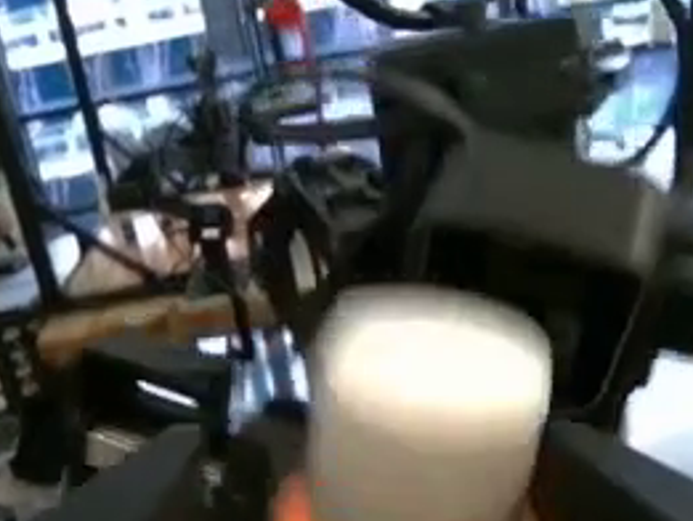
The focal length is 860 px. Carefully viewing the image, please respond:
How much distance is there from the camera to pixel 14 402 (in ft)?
5.887

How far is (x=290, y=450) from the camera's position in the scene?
172mm

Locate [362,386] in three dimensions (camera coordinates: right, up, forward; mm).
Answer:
(2, -14, 94)

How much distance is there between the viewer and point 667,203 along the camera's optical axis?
0.178 meters

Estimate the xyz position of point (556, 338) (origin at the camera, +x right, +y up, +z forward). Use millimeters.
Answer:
(43, -16, 181)

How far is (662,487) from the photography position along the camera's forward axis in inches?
3.27

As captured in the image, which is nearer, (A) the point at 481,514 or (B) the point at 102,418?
(A) the point at 481,514

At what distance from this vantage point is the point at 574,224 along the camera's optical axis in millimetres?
171

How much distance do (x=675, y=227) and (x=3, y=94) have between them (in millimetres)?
1730

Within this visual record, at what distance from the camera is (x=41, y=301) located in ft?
5.855

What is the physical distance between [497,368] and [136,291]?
175.4 centimetres

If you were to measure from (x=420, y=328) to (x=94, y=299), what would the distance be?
5.811 ft

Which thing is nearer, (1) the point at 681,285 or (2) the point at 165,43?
(1) the point at 681,285

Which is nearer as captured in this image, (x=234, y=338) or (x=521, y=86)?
(x=521, y=86)

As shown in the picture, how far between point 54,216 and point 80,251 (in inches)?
11.29

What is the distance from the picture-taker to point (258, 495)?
0.563 ft

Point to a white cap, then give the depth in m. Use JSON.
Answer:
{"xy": [412, 423], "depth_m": 0.091}

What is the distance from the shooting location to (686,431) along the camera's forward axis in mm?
2498
